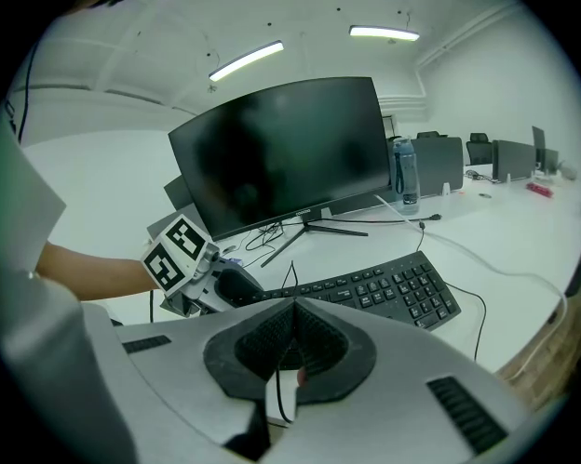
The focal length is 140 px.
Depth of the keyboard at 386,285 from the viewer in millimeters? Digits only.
181
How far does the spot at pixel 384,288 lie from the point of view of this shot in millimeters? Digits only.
179
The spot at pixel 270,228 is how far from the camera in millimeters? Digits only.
653
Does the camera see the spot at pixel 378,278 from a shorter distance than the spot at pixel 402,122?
Yes
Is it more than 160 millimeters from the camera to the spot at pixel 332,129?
Yes
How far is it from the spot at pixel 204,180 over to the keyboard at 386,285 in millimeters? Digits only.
482
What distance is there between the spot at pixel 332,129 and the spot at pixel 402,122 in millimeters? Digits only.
4093
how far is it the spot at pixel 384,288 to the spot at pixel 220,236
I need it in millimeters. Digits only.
451
